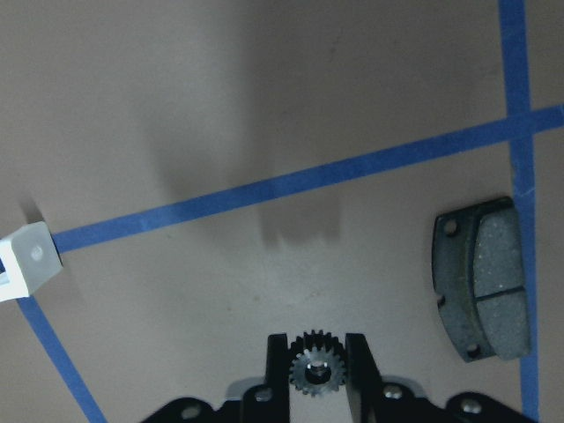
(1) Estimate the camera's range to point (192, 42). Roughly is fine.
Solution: 0.16 m
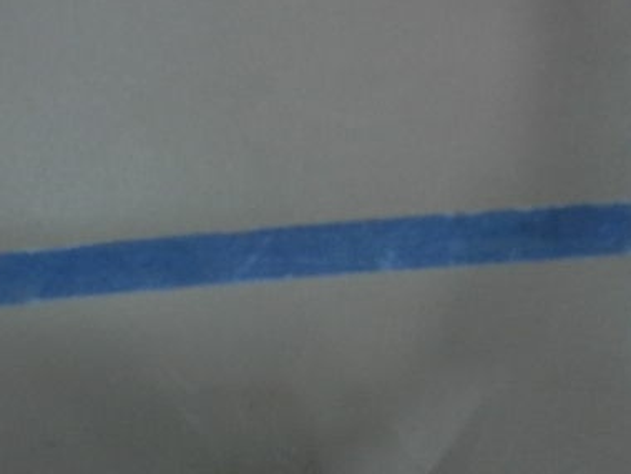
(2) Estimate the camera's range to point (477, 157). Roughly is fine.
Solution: 0.14 m
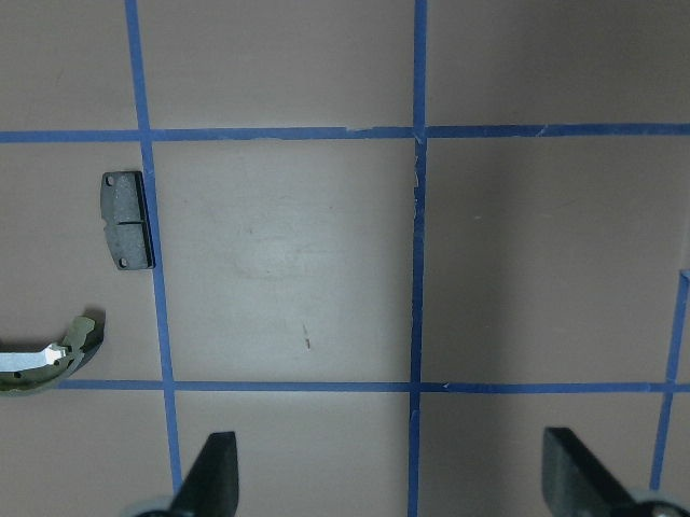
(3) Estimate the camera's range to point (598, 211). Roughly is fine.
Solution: 0.44 m
